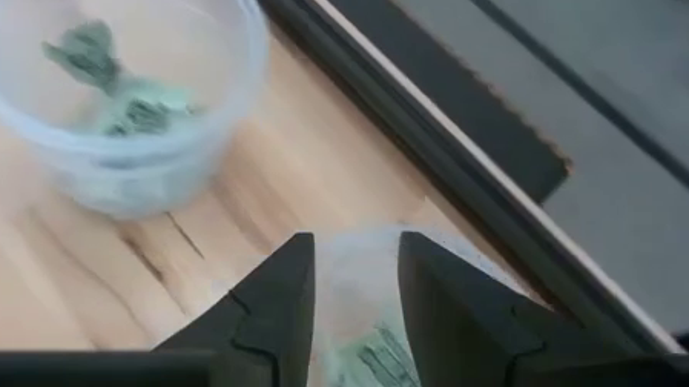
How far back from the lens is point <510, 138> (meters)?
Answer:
Somewhere near 1.515 meters.
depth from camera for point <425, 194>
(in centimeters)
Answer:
It's about 27.9 centimeters away.
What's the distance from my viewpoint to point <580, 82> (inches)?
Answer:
I'd say 67.4 inches.
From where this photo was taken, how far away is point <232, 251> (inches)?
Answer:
Somewhere near 9.2 inches.
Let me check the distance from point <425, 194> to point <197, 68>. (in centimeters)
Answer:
Around 13.8 centimeters.
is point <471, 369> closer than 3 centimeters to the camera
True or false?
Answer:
False.
